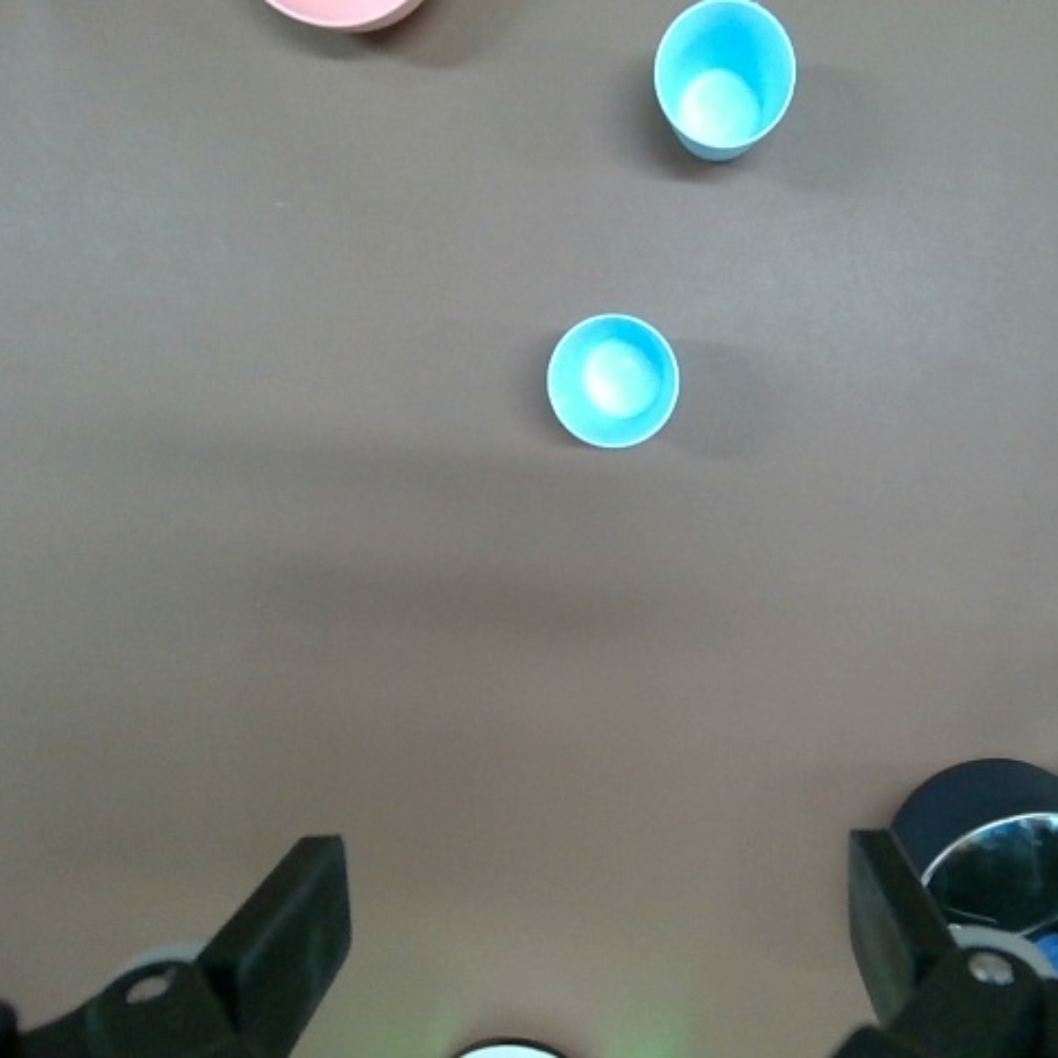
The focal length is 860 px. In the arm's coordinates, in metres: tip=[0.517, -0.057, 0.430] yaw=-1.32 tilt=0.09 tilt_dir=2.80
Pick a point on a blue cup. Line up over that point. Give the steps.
Blue cup: pixel (616, 380)
Where the gripper would land: (667, 499)
Offset right in the image ≈ -0.034 m
Offset up in the image ≈ 0.081 m
Image right, in the arm's axes = (cos(yaw), sin(yaw)) = (cos(-1.32), sin(-1.32)) = (0.248, -0.969)
Image up, in the arm's axes = (-sin(yaw), cos(yaw)) = (0.969, 0.248)
Move = offset right × image right + offset up × image up = -0.034 × (0.248, -0.969) + 0.081 × (0.969, 0.248) = (0.070, 0.053) m
Goal = tip + move = (0.517, -0.057) + (0.070, 0.053) = (0.587, -0.004) m
Distance to move = √(0.070² + 0.053²) = 0.088 m
Lined up before the move (within 0.02 m)? 0.088 ≥ 0.02, so no
